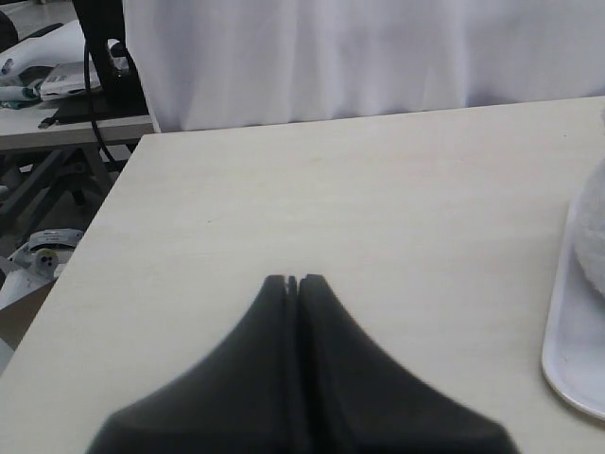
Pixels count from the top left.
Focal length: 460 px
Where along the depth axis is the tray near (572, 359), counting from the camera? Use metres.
Approx. 0.287m
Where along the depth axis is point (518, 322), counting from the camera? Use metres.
Approx. 0.320m
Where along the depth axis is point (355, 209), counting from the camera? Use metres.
Approx. 0.442m
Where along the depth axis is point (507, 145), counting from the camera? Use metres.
Approx. 0.533m
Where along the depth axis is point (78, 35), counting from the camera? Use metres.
Approx. 0.658m
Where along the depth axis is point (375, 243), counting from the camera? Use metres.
Approx. 0.398m
